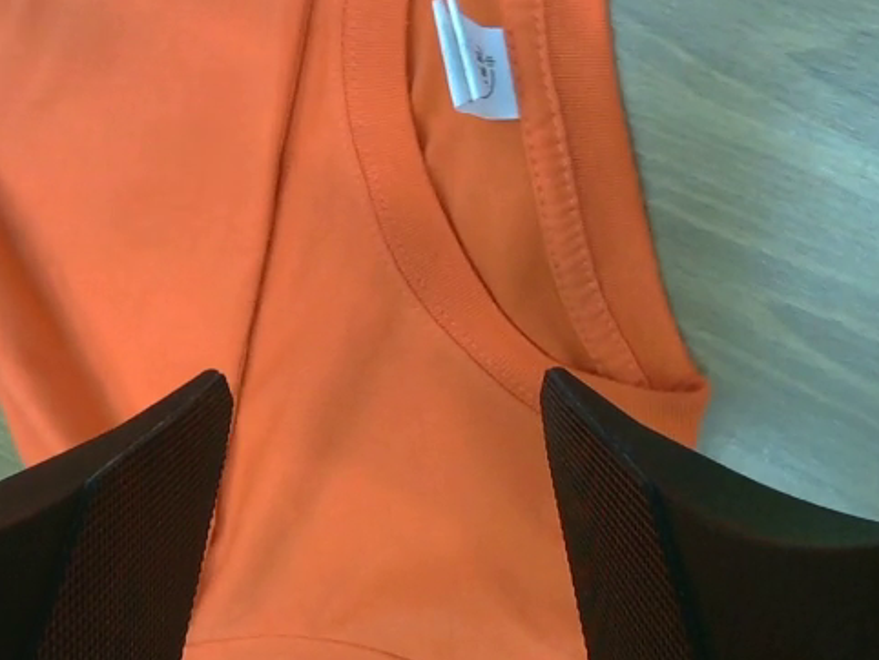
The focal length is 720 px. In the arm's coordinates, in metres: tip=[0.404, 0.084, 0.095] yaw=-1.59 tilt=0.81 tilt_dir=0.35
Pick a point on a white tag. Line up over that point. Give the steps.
White tag: pixel (475, 55)
Going straight down, the gripper lands at: (479, 325)
Offset right in the image ~ 0.005 m
Offset up in the image ~ 0.075 m
Image right, in the arm's axes = (cos(yaw), sin(yaw)) = (cos(-1.59), sin(-1.59)) = (-0.019, -1.000)
Image up, in the arm's axes = (-sin(yaw), cos(yaw)) = (1.000, -0.019)
Move = offset right * image right + offset up * image up = 0.005 * (-0.019, -1.000) + 0.075 * (1.000, -0.019) = (0.075, -0.006) m
Target = tip + move = (0.404, 0.084) + (0.075, -0.006) = (0.479, 0.078) m
Length of the move = sqrt(0.075**2 + (-0.006)**2) = 0.075 m
Already lined up (within 0.02 m)? 0.075 >= 0.02, so no
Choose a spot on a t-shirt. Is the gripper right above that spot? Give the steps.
T-shirt: pixel (143, 128)
Going straight down, the gripper lands at: (479, 325)
Offset right in the image ~ -0.124 m
Offset up in the image ~ 0.065 m
Image right, in the arm's axes = (cos(yaw), sin(yaw)) = (cos(-1.59), sin(-1.59)) = (-0.019, -1.000)
Image up, in the arm's axes = (-sin(yaw), cos(yaw)) = (1.000, -0.019)
Move = offset right * image right + offset up * image up = -0.124 * (-0.019, -1.000) + 0.065 * (1.000, -0.019) = (0.067, 0.123) m
Target = tip + move = (0.404, 0.084) + (0.067, 0.123) = (0.471, 0.207) m
Length of the move = sqrt(0.067**2 + 0.123**2) = 0.140 m
Lined up (within 0.02 m)? 0.140 >= 0.02, so no
